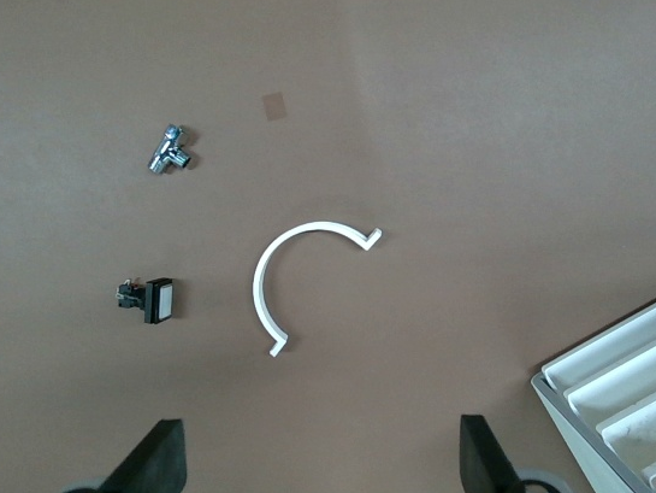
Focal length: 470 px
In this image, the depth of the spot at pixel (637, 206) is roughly 540 mm.
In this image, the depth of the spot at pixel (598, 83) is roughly 527 mm.
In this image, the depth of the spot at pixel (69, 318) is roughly 590 mm.
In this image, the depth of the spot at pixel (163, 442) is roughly 136 mm.
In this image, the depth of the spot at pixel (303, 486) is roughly 600 mm.
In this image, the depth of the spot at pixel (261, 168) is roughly 558 mm.
